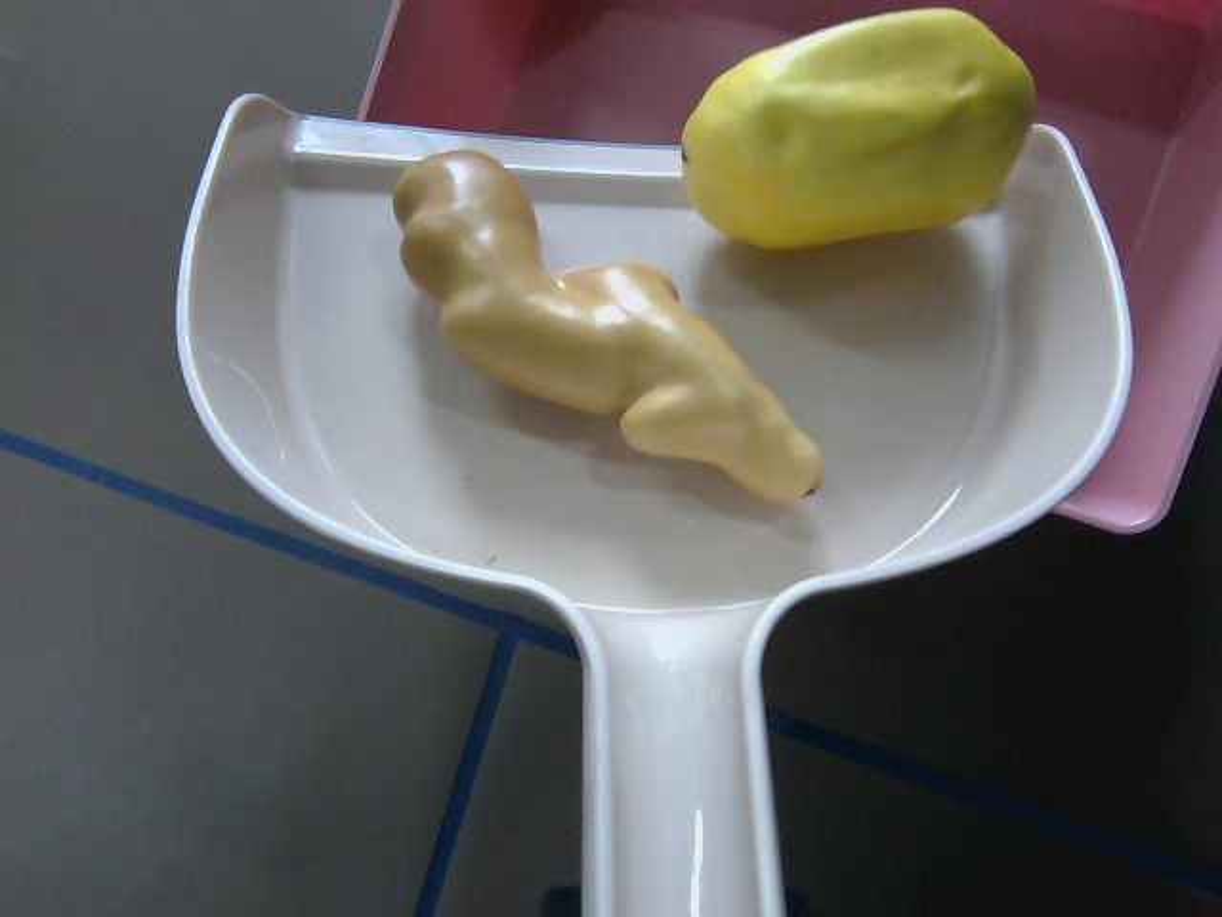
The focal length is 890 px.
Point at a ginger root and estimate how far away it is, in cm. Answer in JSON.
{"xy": [594, 335], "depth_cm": 21.0}
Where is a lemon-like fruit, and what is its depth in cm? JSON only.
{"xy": [860, 125], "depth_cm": 20.7}
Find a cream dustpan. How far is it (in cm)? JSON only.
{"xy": [365, 497], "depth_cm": 22.2}
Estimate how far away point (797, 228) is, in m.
0.225
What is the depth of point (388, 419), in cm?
23.2
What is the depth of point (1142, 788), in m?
0.377
